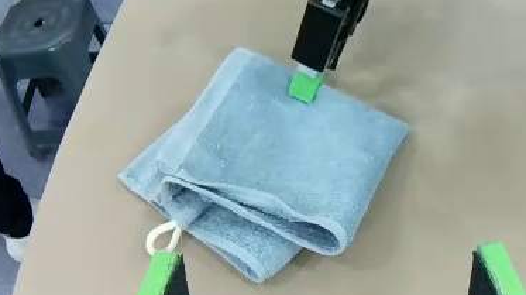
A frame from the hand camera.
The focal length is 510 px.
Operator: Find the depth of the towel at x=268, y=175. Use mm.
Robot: 390mm.
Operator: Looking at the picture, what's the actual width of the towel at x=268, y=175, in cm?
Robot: 16.7cm.
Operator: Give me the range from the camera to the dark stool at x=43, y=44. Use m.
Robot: 1.191m.
